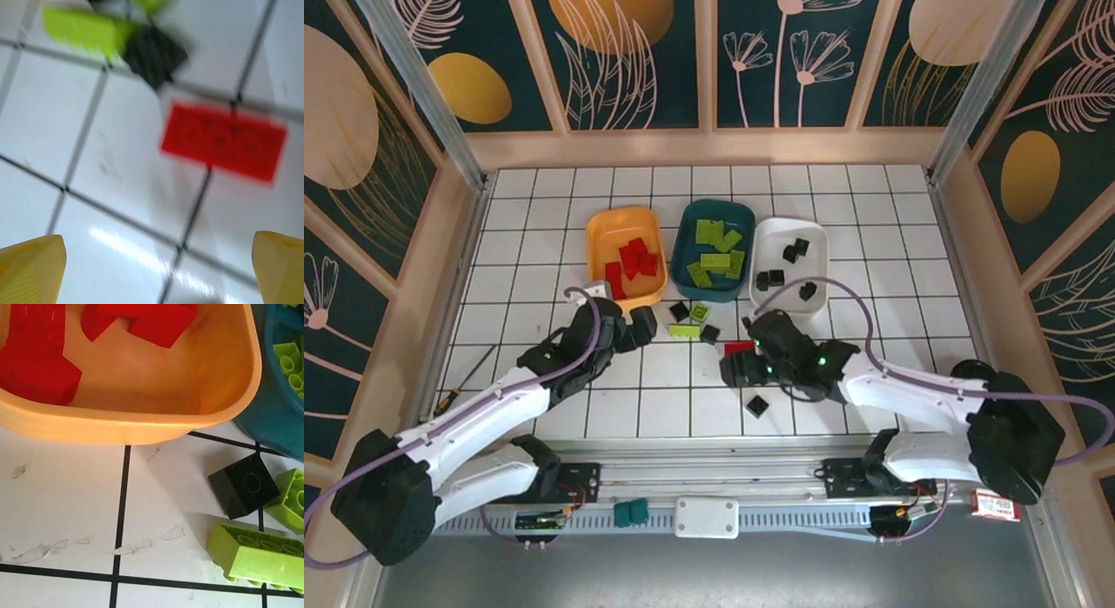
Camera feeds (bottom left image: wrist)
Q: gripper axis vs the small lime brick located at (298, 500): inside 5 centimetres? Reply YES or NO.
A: NO
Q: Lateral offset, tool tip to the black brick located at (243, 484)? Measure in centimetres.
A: Should be 6.2 centimetres right.
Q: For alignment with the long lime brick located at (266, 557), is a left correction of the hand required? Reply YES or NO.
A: NO
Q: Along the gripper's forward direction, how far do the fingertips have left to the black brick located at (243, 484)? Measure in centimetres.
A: 11.9 centimetres ahead.
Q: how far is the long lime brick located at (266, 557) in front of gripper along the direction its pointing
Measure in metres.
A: That'd be 0.080 metres.
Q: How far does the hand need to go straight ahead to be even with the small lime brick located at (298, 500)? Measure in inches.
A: Looks like 4.9 inches.
